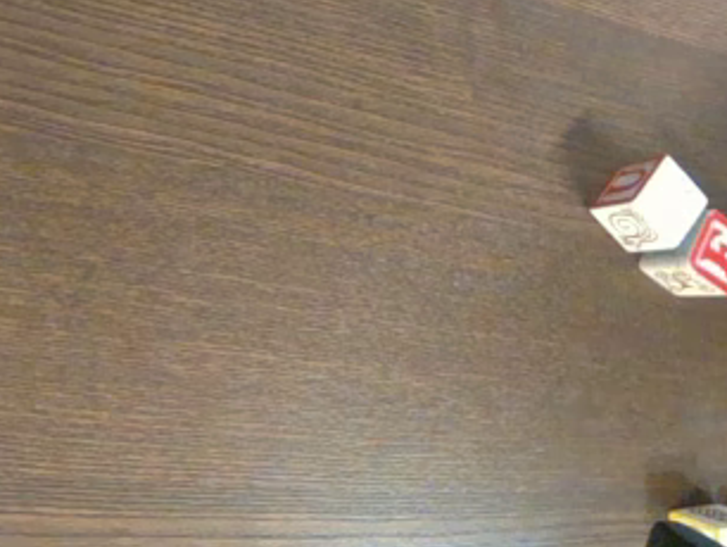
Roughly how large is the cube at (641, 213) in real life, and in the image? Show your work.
True size: about 4.0 cm
Edges: (617, 238), (684, 171)
Size in pixels = sqrt((684 - 617)^2 + (238 - 171)^2) = 95 px
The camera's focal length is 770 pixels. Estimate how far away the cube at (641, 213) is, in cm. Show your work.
Depth = focal length * true size / size in pixels = 770 * 4.0 / 95 = 32.4 cm
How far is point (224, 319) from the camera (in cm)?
31.3
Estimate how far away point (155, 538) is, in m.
0.304
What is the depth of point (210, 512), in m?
0.310
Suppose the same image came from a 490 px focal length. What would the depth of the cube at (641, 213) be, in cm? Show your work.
Depth = focal length * true size / size in pixels = 490 * 4.0 / 95 = 20.6 cm
